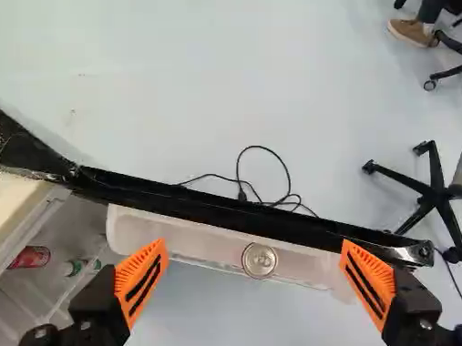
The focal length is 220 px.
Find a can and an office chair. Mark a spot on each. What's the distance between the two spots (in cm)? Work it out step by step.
Can: at (259, 259), depth: about 32.4 cm
Office chair: at (436, 193), depth: about 98.6 cm
Difference in the image plane: about 83.8 cm
Depth difference = 98.6 - 32.4 = 66.2 cm
Total distance = sqrt(difference in the image plane^2 + depth difference^2) = sqrt(83.8^2 + 66.2^2) = 106.8 cm
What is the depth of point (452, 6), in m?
1.56
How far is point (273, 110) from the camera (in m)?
1.24
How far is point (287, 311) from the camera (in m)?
0.98
